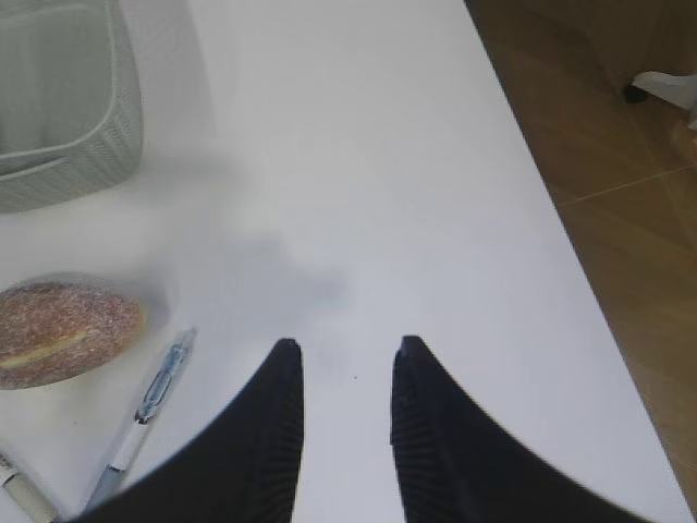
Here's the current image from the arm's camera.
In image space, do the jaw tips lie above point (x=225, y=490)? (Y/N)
Y.
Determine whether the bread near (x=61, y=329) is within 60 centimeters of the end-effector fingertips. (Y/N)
Y
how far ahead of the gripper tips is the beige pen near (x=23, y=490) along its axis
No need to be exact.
Roughly 15 centimeters ahead of the tips.
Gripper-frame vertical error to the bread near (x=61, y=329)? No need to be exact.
Move 11 centimeters down.
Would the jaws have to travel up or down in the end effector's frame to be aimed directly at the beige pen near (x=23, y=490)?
Shift down.
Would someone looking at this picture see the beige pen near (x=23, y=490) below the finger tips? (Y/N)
Y.
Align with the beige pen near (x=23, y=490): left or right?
My answer: left.
